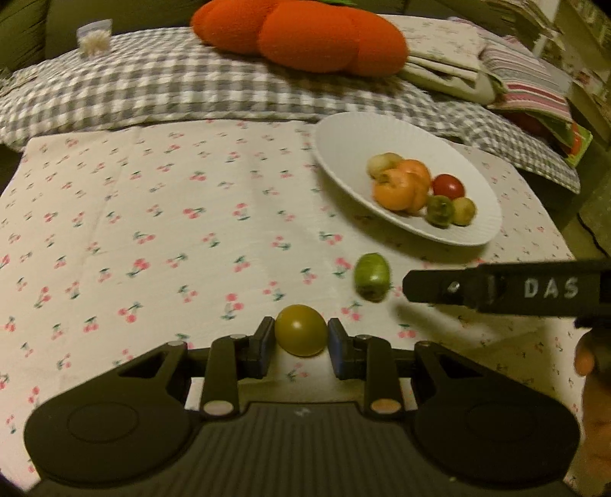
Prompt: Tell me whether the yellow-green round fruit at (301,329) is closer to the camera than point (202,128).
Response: Yes

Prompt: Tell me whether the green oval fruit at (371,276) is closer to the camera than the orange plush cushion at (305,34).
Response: Yes

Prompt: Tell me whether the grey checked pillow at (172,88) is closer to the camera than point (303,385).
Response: No

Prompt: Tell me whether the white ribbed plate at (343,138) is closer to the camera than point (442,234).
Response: No

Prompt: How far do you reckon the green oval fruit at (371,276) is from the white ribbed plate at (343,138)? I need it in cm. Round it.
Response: About 17 cm.

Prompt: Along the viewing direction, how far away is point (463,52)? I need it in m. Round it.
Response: Around 0.43 m.

